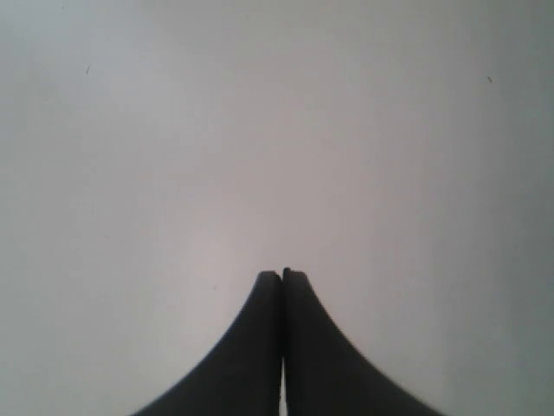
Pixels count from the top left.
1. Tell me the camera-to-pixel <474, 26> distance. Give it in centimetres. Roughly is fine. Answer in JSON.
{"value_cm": 39}
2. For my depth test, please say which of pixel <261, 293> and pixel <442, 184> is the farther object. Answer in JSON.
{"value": "pixel <442, 184>"}
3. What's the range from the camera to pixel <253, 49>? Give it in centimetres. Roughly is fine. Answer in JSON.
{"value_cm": 42}
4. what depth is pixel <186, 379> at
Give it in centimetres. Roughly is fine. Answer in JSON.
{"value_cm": 7}
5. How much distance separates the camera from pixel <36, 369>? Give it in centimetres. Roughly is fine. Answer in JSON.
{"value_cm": 35}
